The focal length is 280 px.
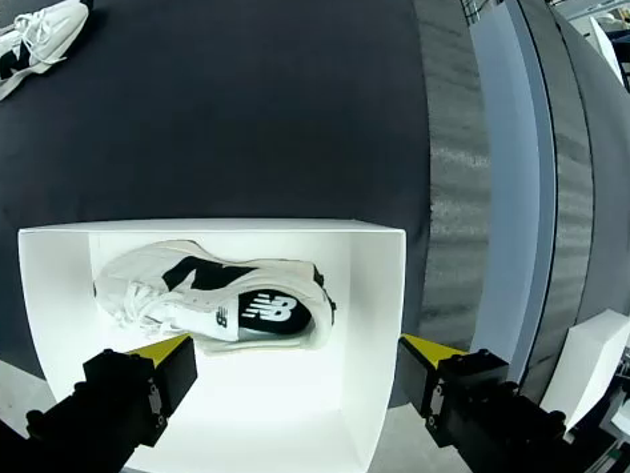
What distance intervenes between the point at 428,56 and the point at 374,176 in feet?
0.757

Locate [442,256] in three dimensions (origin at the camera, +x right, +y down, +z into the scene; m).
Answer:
(0.192, 0.030, 0.392)

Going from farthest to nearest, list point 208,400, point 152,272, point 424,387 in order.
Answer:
point 208,400
point 152,272
point 424,387

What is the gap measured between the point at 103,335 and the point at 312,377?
0.321m

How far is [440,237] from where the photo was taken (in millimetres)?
386

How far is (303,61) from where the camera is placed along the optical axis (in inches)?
12.86

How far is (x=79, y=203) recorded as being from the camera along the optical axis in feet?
0.962

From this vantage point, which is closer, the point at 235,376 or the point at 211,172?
the point at 211,172

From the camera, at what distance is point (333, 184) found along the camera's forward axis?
1.151ft

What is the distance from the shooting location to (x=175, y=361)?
0.081m

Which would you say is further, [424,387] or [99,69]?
[99,69]

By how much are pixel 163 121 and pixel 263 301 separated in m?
0.262

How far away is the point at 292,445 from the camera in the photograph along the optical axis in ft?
1.028

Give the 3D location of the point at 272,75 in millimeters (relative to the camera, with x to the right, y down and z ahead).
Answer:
(-53, -211, 322)

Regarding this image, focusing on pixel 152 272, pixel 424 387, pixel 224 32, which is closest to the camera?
pixel 424 387

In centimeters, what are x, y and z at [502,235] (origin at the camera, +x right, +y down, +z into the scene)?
(35.2, -0.1, 44.3)

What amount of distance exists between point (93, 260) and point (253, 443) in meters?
0.342

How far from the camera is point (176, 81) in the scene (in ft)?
0.988

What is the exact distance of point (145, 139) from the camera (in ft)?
0.996

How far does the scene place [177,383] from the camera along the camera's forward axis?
0.271ft

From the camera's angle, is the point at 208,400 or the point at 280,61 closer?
the point at 280,61

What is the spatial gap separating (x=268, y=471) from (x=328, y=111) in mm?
472

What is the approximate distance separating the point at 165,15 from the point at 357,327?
1.732 feet
